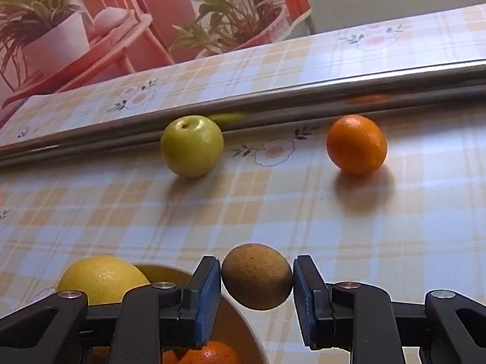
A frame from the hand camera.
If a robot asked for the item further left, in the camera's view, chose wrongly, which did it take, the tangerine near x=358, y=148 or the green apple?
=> the tangerine
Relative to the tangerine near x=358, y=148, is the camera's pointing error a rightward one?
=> no
